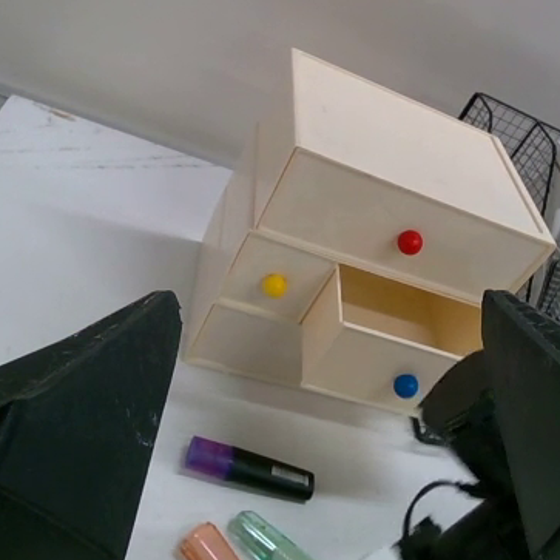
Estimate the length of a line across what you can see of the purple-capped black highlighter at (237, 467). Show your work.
Physical size ≈ 10.8 cm
Edges: (183, 452), (313, 490)
Size in the image = √((313 - 183)² + (490 - 452)²) = 135 px
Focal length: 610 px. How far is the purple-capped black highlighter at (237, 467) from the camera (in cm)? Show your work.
Depth = focal length · physical size / size in the image = 610 · 10.8 / 135 = 48.8 cm
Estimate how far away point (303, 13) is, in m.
0.695
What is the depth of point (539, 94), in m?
0.790
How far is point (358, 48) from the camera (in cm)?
72.8
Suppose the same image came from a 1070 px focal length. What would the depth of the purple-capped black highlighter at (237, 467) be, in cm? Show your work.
Depth = focal length · physical size / size in the image = 1070 · 10.8 / 135 = 85.6 cm
